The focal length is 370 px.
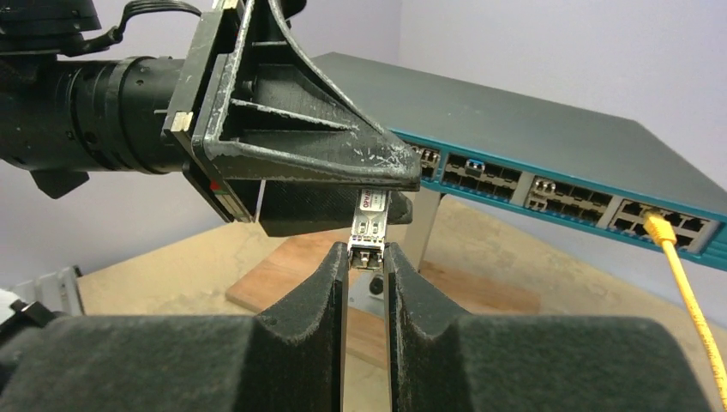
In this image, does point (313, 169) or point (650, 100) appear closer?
point (313, 169)

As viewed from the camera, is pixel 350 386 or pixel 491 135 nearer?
pixel 491 135

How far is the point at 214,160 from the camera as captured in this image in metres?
0.139

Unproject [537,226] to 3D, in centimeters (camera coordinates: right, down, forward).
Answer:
(32.9, 2.9, 72.9)

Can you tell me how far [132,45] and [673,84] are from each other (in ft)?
2.576

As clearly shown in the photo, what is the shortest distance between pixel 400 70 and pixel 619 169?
12.55 inches

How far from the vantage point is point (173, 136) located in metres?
0.140

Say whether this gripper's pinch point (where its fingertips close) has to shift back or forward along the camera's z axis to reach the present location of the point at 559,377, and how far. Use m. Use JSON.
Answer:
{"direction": "back", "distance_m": 0.116}

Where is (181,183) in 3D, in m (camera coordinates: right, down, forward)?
(-0.347, -0.051, 0.679)

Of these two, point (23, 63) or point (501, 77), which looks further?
point (501, 77)

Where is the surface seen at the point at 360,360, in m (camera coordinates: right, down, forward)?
(-0.013, 0.195, 0.484)

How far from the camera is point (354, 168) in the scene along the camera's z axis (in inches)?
5.80

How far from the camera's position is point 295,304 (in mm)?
90

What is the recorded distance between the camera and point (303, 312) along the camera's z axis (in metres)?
0.085

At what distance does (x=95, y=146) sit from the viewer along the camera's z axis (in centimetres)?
17.5

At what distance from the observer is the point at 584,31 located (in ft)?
1.927

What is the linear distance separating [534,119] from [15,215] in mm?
725

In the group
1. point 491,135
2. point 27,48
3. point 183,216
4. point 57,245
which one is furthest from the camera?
point 183,216

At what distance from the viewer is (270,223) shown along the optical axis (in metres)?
0.190

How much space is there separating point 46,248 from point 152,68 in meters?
0.600

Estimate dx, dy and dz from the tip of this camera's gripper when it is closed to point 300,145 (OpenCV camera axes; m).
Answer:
(-0.027, -0.053, 0.005)

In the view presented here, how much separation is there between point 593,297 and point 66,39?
0.688 meters

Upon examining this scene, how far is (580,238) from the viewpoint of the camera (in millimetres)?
673

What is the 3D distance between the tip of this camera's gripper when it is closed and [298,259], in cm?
51.2

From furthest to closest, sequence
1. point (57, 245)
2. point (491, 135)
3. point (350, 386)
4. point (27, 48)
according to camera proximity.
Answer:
point (57, 245)
point (350, 386)
point (491, 135)
point (27, 48)

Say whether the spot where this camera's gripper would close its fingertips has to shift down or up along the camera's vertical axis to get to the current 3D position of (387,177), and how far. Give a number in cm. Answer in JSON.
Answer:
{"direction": "up", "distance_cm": 3.9}

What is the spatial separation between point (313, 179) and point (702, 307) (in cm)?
71.1
